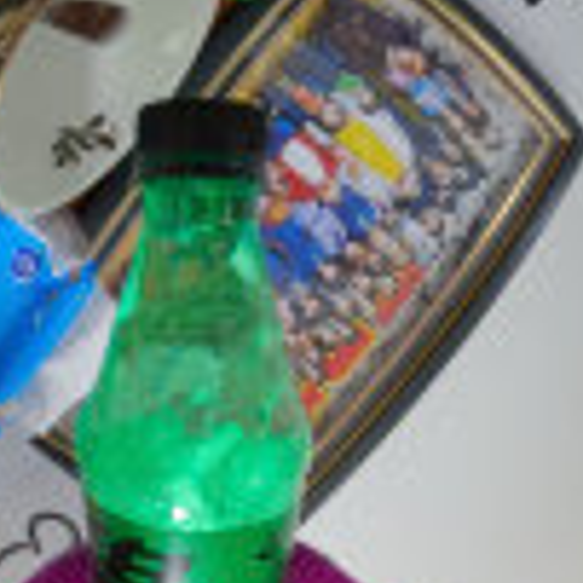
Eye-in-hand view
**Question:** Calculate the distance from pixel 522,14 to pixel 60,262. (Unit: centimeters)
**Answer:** Approx. 58.2 centimeters

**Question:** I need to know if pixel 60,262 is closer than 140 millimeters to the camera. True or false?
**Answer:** False

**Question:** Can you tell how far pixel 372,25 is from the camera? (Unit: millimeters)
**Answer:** Approx. 419 millimeters

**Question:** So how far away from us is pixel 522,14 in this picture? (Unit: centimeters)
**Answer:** Approx. 49.2 centimeters

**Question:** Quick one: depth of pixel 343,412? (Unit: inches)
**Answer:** Approx. 19.2 inches

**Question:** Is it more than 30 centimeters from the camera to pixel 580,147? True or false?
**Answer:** True

